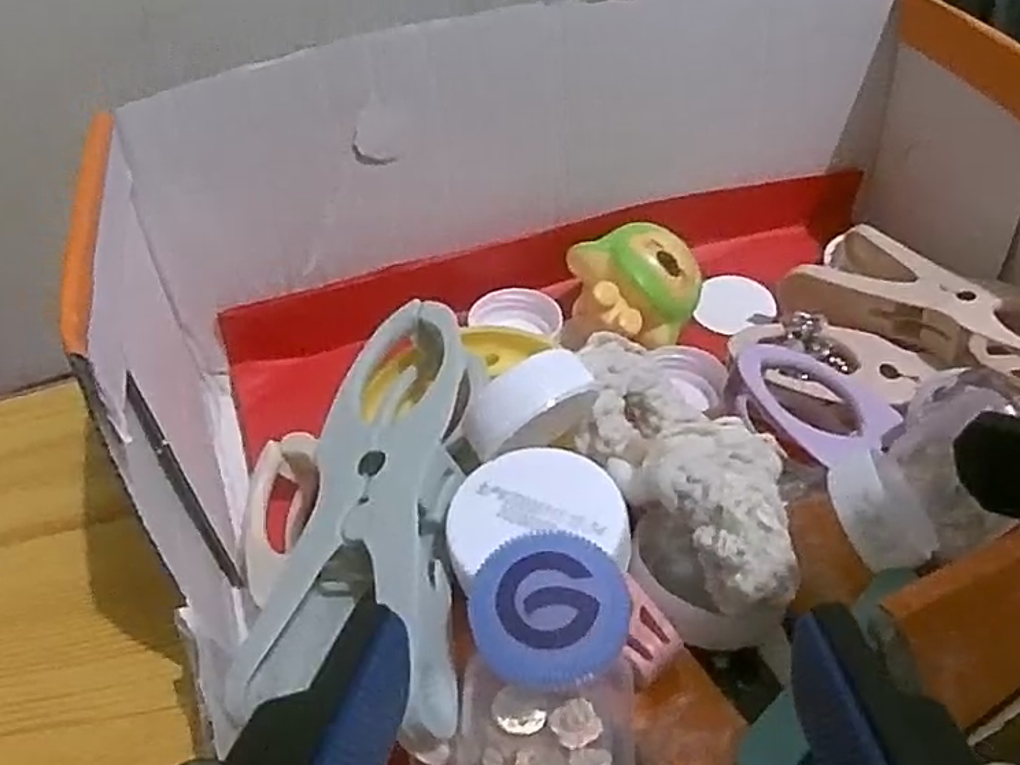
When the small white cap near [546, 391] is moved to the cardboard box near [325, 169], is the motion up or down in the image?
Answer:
up
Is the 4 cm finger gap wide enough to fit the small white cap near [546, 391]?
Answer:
Yes
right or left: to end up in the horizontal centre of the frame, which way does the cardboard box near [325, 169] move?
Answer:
right
